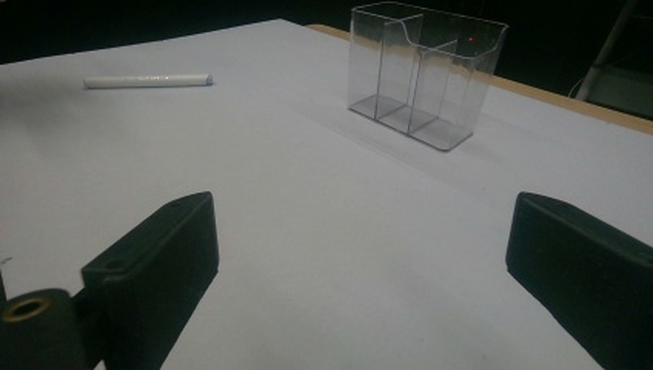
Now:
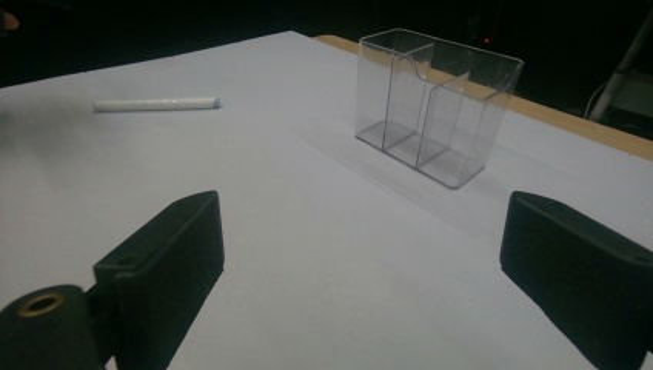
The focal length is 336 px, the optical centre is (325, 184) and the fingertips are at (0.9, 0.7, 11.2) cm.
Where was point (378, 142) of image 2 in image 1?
[370, 113]
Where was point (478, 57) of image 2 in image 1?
[465, 26]
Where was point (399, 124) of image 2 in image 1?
[390, 97]
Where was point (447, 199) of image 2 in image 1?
[439, 161]
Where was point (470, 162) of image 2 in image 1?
[459, 129]
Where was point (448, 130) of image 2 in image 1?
[437, 102]
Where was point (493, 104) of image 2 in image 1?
[477, 77]
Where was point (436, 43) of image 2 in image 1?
[425, 14]
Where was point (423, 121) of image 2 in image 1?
[413, 95]
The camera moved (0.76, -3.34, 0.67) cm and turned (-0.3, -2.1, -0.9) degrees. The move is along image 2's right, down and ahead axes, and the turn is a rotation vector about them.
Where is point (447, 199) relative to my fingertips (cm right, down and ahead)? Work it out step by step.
Match in image 1: (439, 161)
Lens distortion: small
With the camera's turn undone = (439, 161) rotated by (0.3, 2.1, 0.9) degrees = (453, 161)
Shift in y = 161 - 199 = -38 px
Pixels from centre = 161 - 184 = -23 px
Depth = (focal length * move down - pixels from centre * move ahead) / shift = (336 * (-3.34) - (-23) * 0.67) / (-38) = (-1122.24 - (-15.41)) / (-38) = -1106.83 / (-38) = 29.1 cm
Right of the camera = (x - centre x) * depth / focal length = (447 - 325) * 29.1 / 336 = 10.6 cm
Down from the camera = (y - centre y) * depth / focal length = (199 - 184) * 29.1 / 336 = 1.3 cm
Offset = (right, down, depth) - fingertips = (10.6, 1.3, 29.1) - (0.9, 0.7, 11.2) = (9.7, 0.6, 17.9) cm
Would closing now pinch that exact spot? no
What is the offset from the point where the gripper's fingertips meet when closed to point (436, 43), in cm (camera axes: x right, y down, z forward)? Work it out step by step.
Match in image 1: (425, 14)
Lens distortion: small
With the camera's turn undone = (425, 14) rotated by (0.3, 2.1, 0.9) degrees = (442, 11)
Shift in y = 11 - 43 = -32 px
Pixels from centre = 11 - 184 = -173 px
Depth = (focal length * move down - pixels from centre * move ahead) / shift = (336 * (-3.34) - (-173) * 0.67) / (-32) = (-1122.24 - (-115.91)) / (-32) = -1006.33 / (-32) = 31.4 cm
Right of the camera = (x - centre x) * depth / focal length = (436 - 325) * 31.4 / 336 = 10.4 cm
Down from the camera = (y - centre y) * depth / focal length = (43 - 184) * 31.4 / 336 = -13.2 cm
Offset = (right, down, depth) - fingertips = (10.4, -13.2, 31.4) - (0.9, 0.7, 11.2) = (9.5, -13.9, 20.2) cm
Would closing now pinch that exact spot? no
